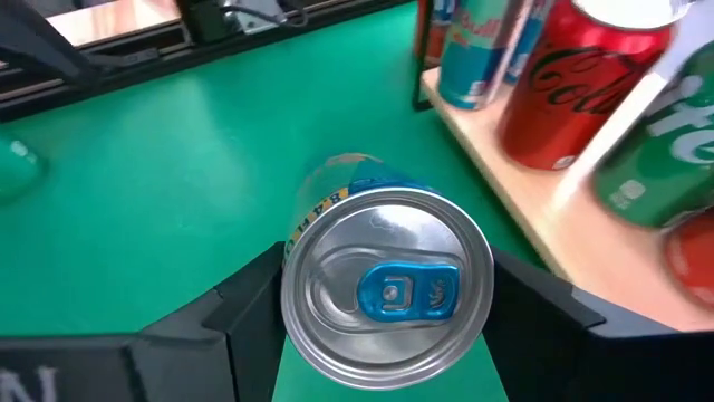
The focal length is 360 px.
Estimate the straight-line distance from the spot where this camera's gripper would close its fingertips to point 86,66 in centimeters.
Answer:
14.6

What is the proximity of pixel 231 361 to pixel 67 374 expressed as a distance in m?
0.03

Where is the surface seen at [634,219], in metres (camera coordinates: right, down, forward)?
(0.195, 0.015, 0.250)

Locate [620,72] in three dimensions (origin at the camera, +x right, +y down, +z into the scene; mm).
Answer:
(143, -67, 192)

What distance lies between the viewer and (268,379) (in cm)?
8.1

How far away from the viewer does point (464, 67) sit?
27.9 centimetres

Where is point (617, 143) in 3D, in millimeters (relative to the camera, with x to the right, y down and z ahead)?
(182, -37, 249)

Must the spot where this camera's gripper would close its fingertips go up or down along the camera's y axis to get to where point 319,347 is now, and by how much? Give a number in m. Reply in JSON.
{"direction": "down", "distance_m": 0.018}

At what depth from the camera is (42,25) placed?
5.78 inches

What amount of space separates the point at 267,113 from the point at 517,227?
26.6 centimetres

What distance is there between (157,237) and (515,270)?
1.002 ft

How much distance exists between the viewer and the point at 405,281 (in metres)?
0.09

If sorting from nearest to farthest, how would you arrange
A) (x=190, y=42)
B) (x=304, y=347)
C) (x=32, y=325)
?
(x=304, y=347) < (x=32, y=325) < (x=190, y=42)

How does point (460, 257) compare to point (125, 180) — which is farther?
point (125, 180)

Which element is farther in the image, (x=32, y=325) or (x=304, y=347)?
(x=32, y=325)

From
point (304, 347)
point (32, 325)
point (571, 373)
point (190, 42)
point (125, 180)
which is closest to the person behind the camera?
point (571, 373)

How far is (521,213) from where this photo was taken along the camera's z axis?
26.8cm

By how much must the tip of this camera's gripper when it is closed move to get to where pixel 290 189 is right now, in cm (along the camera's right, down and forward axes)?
(-6.9, -2.6, 22.2)

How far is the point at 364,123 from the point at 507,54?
5.83 inches

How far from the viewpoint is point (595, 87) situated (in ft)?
0.66

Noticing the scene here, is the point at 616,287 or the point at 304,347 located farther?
the point at 616,287

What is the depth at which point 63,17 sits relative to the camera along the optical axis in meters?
0.46

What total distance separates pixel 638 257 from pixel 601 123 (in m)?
0.10

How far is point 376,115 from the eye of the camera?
1.230 ft

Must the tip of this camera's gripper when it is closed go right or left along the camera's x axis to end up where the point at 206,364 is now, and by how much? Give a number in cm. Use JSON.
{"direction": "left", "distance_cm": 3.2}

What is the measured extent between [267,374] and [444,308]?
1.77 inches

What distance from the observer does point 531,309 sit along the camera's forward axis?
0.08 m
